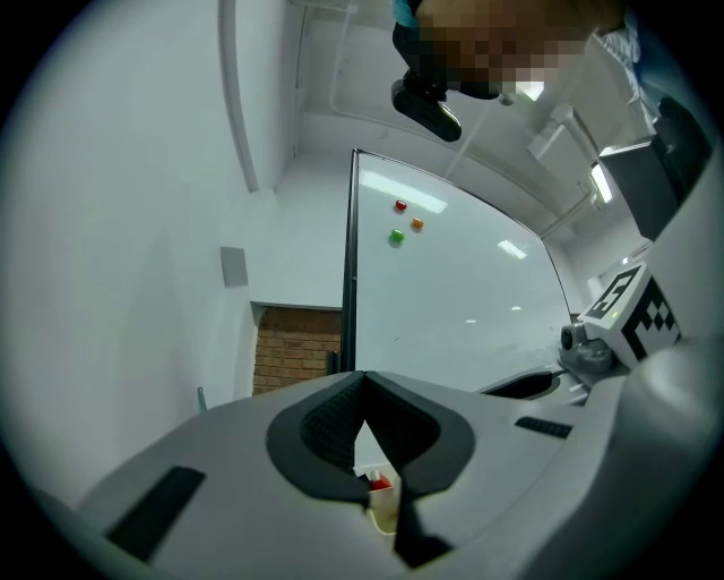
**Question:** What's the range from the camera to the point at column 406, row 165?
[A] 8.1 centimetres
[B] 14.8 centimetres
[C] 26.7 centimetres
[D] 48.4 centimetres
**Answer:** [D] 48.4 centimetres

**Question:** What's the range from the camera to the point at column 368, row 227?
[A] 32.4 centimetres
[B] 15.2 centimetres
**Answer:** [A] 32.4 centimetres

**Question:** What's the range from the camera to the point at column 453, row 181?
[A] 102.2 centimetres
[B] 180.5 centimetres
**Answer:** [B] 180.5 centimetres

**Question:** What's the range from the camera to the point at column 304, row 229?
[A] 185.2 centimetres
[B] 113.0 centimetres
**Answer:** [B] 113.0 centimetres

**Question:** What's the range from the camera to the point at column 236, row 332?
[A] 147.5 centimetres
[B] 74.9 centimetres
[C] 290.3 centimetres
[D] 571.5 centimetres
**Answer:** [B] 74.9 centimetres

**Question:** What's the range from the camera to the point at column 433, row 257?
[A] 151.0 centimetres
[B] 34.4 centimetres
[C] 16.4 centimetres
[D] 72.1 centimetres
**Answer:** [B] 34.4 centimetres

